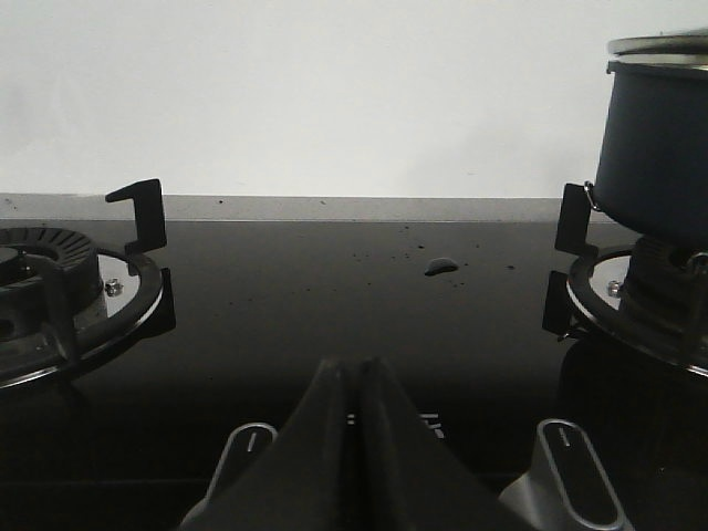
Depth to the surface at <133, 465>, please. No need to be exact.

Approximately 0.22 meters.

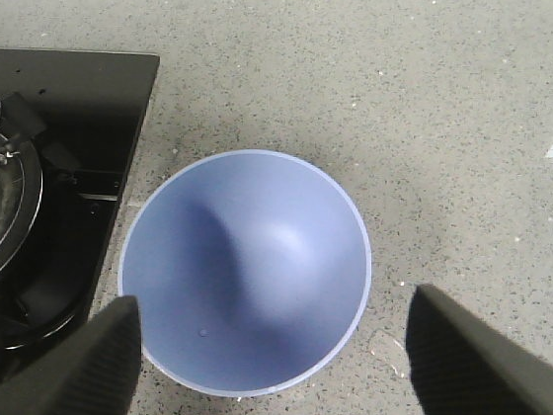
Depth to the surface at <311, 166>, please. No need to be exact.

Approximately 0.31 meters.

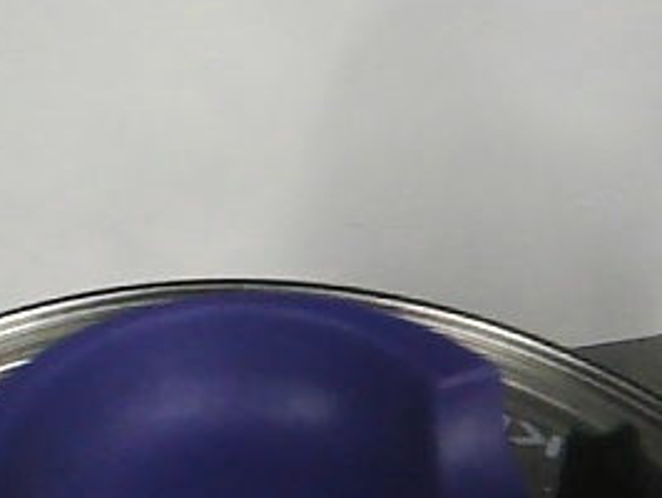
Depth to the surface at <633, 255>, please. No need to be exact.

Approximately 0.50 meters.

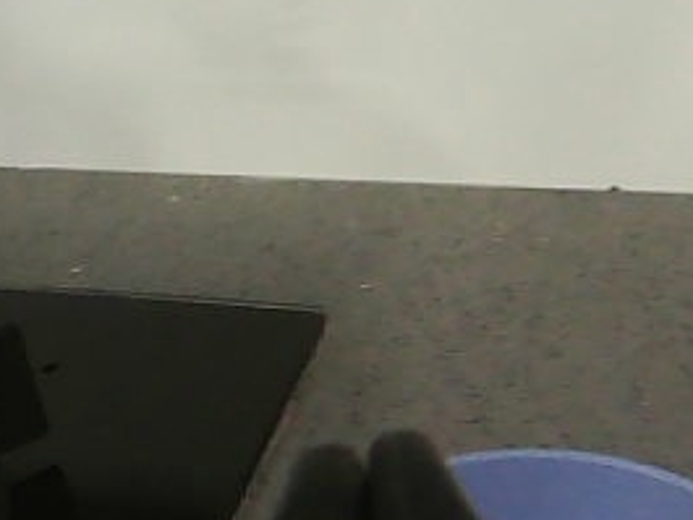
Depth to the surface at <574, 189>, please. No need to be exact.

Approximately 0.57 meters.

